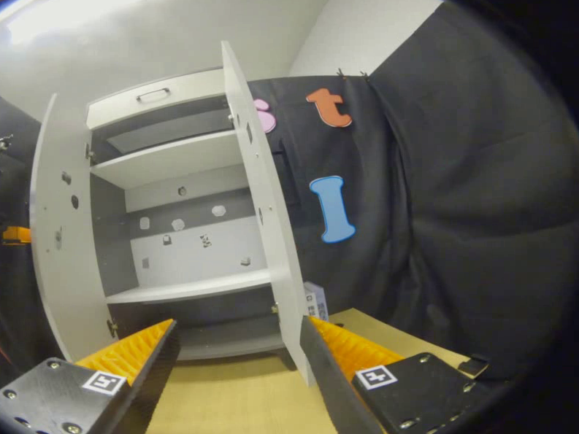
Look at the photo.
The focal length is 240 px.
(1) Report the depth value at the point at column 265, row 70. In m, please. Answer in JSON.
Solution: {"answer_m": 2.281}
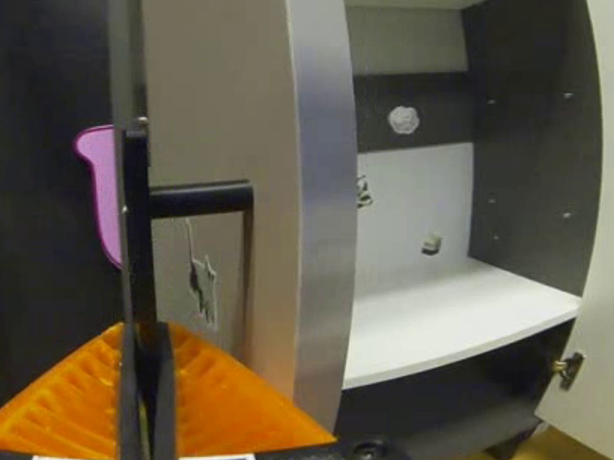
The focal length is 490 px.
(2) Report the depth value at the point at column 393, row 337. In m, please. Answer in JSON.
Solution: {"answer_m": 0.259}
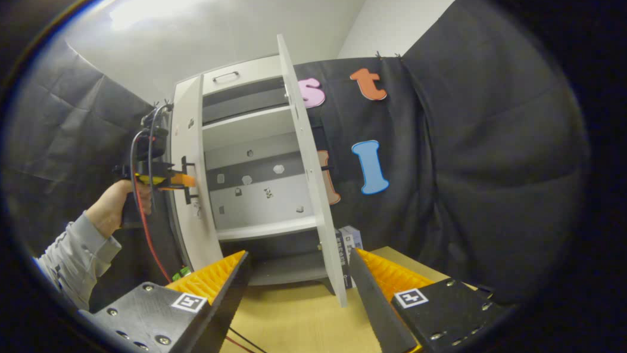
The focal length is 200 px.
(3) Report the depth value at the point at column 177, row 73. In m, please. Answer in JSON.
Solution: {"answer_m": 1.687}
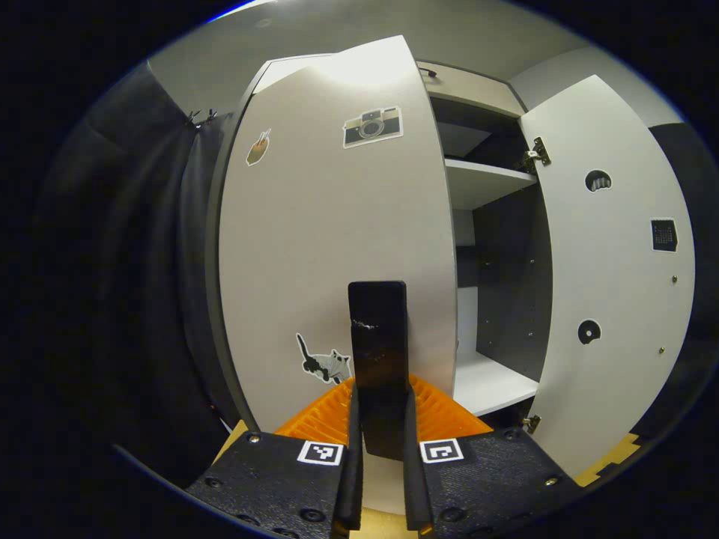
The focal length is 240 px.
(4) Report the depth value at the point at column 428, row 212. In m, please. Answer in JSON.
Solution: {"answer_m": 0.128}
